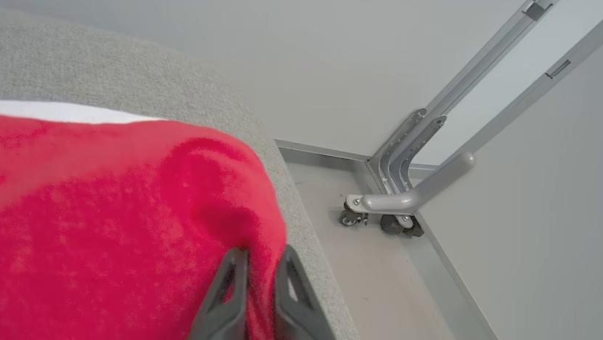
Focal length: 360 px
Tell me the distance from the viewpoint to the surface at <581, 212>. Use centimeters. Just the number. 56.6
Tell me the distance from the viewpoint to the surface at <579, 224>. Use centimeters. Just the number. 56.3
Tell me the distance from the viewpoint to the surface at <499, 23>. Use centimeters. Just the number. 69.4
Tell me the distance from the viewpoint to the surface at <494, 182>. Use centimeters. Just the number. 67.1
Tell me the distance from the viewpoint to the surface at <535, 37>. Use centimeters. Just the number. 71.5
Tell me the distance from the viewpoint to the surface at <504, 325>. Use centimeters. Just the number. 60.0
